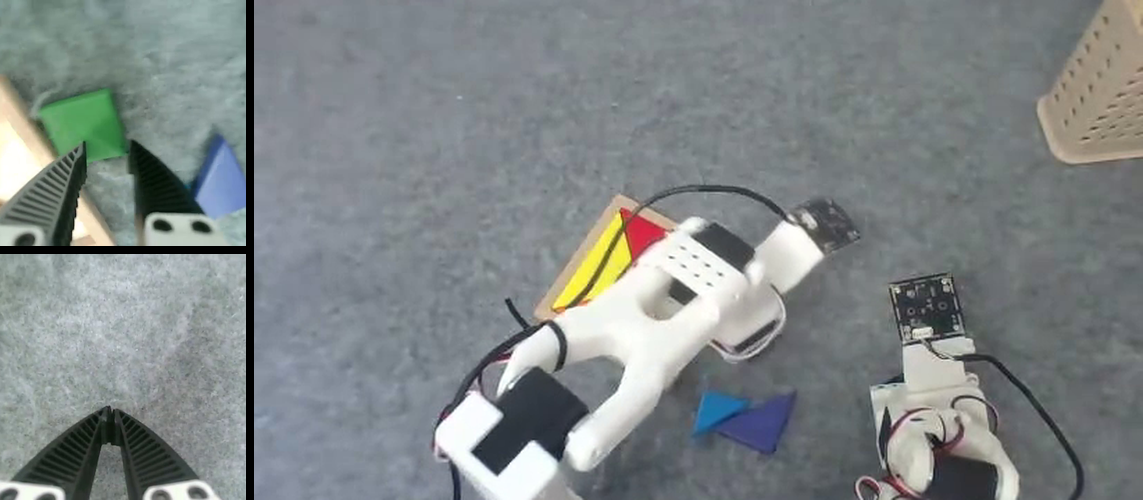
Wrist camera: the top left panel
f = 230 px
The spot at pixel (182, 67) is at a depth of 112 millimeters.
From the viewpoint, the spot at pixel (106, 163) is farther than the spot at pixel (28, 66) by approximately 22 millimeters.
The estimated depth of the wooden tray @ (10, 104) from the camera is 104 millimeters.
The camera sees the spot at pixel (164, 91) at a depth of 116 millimeters.
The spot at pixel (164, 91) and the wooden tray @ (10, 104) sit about 74 millimeters from each other.
